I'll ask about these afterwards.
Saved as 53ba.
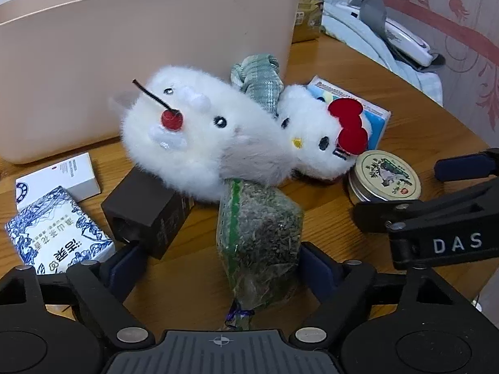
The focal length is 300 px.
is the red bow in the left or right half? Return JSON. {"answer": "right"}
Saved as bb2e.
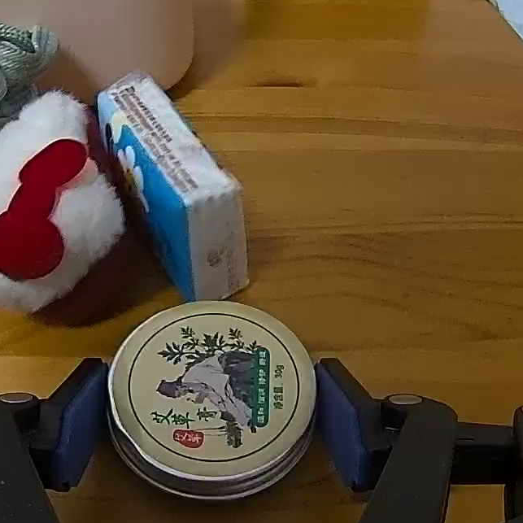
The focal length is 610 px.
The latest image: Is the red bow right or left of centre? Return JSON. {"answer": "left"}
